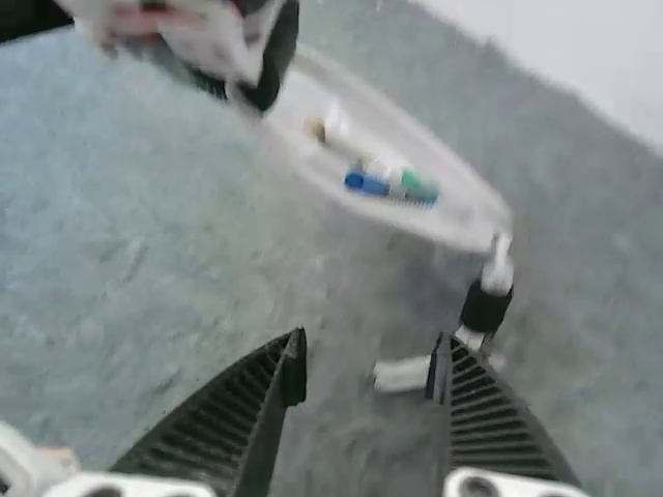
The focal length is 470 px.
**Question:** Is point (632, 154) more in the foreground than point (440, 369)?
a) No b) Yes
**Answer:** a)

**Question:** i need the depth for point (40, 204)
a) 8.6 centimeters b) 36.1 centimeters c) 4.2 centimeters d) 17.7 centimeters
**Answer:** b)

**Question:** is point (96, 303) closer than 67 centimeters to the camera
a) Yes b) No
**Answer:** a)

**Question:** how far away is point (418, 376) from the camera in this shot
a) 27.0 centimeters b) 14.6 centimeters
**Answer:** a)

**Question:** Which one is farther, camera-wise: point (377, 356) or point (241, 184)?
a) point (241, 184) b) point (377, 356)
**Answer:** a)

